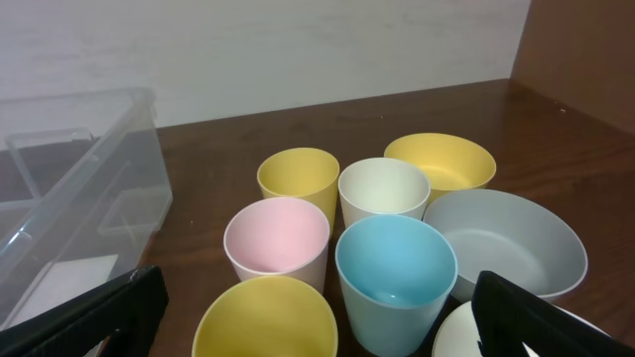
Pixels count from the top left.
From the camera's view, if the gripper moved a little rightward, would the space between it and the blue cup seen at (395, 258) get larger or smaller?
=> Smaller.
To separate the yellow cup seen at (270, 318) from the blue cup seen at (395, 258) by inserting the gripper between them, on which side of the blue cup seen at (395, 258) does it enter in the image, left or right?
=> Left.
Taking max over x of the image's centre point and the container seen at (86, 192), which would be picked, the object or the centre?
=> The centre.
